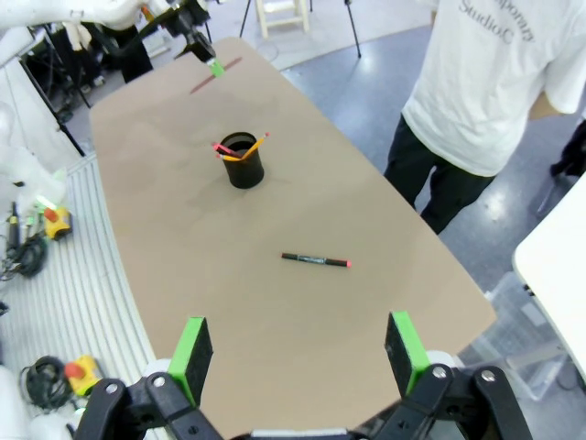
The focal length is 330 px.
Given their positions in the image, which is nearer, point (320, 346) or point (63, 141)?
point (320, 346)

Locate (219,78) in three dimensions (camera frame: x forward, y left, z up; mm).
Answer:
(951, 231, 466)

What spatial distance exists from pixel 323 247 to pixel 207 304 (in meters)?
0.252

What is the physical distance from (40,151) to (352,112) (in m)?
1.846

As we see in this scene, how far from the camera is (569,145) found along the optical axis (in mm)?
1547

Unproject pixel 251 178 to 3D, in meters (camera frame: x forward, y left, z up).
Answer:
(0.709, 0.090, 0.107)

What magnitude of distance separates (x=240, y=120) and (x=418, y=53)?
233.9 cm

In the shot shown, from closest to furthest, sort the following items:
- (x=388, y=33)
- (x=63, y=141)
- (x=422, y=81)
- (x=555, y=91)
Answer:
(x=555, y=91) → (x=422, y=81) → (x=63, y=141) → (x=388, y=33)

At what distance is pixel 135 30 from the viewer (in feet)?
5.654

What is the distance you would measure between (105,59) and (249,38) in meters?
1.569

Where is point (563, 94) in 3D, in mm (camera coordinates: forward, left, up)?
(512, -598, 293)

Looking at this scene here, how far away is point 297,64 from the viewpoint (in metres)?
2.434

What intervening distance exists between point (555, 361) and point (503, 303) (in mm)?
420

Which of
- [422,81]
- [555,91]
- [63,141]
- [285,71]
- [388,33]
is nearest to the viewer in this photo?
[555,91]

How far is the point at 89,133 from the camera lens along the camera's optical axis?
2.282 metres

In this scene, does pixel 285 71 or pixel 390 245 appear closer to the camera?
pixel 390 245

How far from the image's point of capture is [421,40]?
2544mm

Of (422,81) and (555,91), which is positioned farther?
(422,81)

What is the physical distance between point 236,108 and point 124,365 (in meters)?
0.734

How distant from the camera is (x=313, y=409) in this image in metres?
0.504

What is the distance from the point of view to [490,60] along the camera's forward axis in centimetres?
57.1

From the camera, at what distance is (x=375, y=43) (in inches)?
99.58

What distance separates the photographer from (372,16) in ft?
9.206
